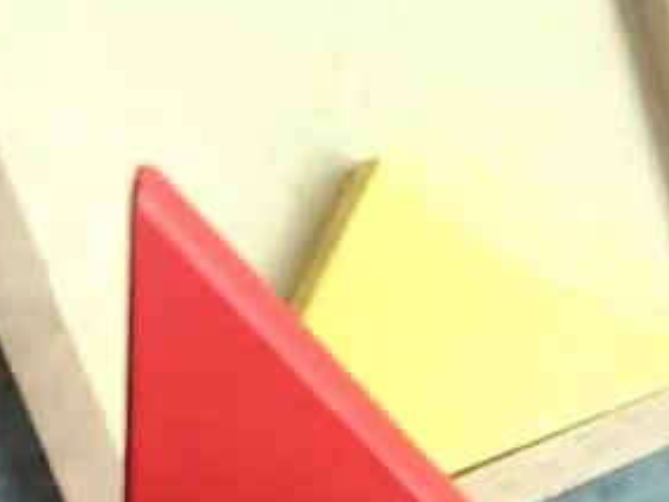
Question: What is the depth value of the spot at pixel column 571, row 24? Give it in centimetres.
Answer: approx. 17.7 cm

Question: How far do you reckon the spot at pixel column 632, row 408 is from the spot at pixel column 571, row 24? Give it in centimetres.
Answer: approx. 6.1 cm

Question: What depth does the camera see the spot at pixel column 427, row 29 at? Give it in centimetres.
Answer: approx. 17.0 cm

